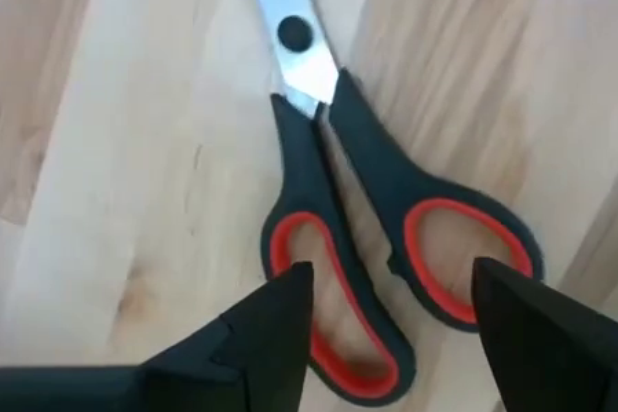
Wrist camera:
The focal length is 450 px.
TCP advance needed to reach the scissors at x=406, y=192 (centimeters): 3.5
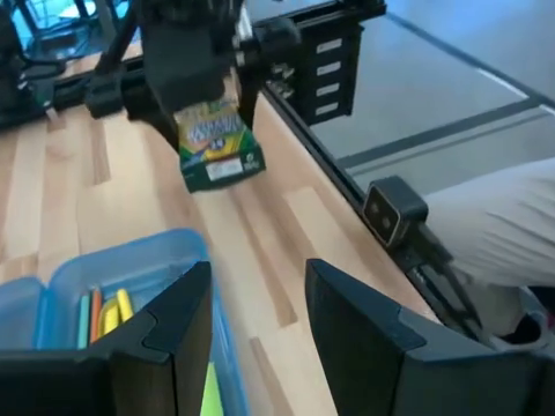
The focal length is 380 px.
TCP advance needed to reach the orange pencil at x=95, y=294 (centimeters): 19.9
